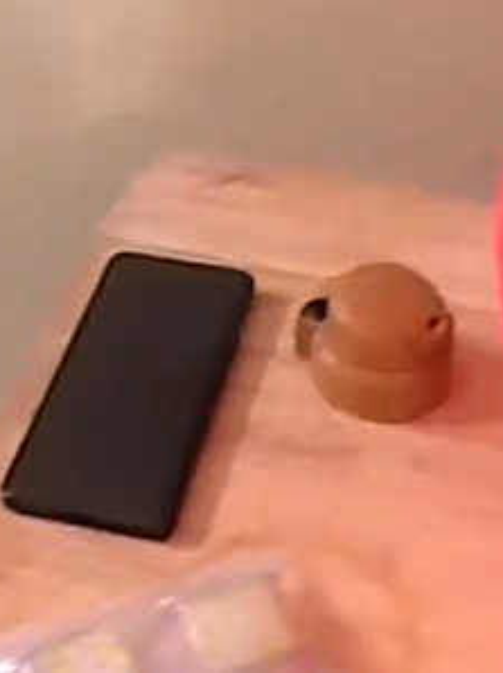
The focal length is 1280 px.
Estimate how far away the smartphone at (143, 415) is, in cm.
58.7
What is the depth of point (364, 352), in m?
0.55
